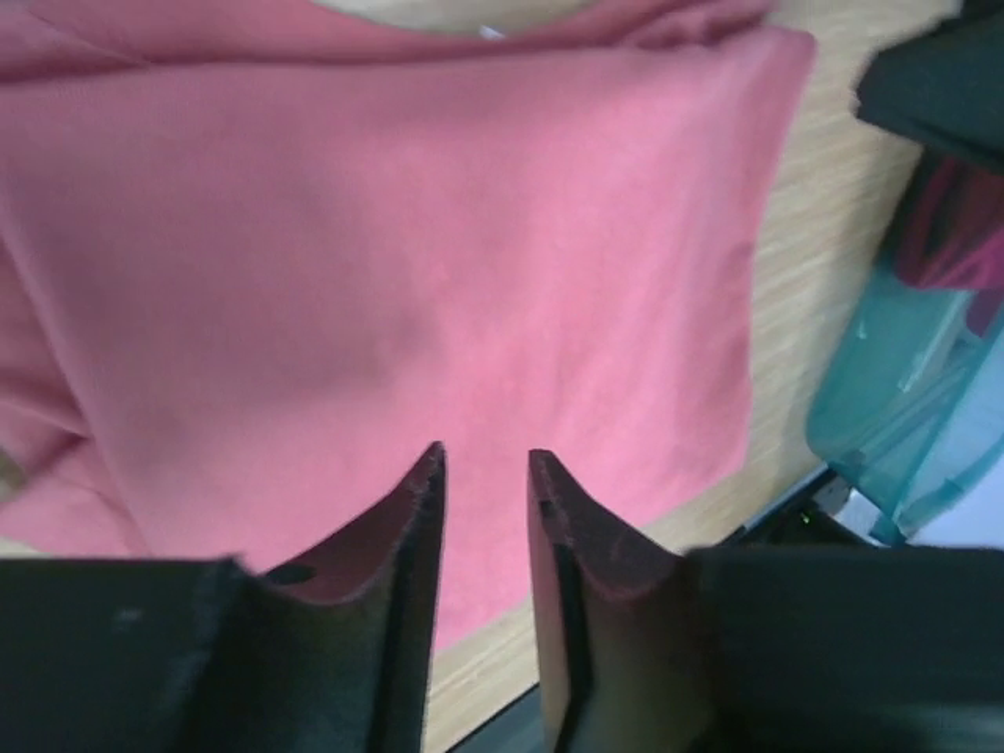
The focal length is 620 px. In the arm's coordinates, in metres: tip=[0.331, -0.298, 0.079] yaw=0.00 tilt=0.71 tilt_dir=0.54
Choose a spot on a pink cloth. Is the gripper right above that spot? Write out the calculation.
Pink cloth: at (319, 242)
Where the gripper would land: (411, 389)
Offset right in the image ≈ -0.021 m
Offset up in the image ≈ 0.047 m
Image right, in the arm's axes = (cos(yaw), sin(yaw)) = (cos(0.00), sin(0.00)) = (1.000, 0.000)
Image up, in the arm's axes = (-sin(yaw), cos(yaw)) = (0.000, 1.000)
Move = offset right × image right + offset up × image up = -0.021 × (1.000, 0.000) + 0.047 × (0.000, 1.000) = (-0.021, 0.047) m
New position = tip + move = (0.331, -0.298) + (-0.021, 0.047) = (0.310, -0.251) m
Length of the move = √((-0.021)² + 0.047²) = 0.051 m
Lined up (within 0.02 m)? 0.051 ≥ 0.02, so no
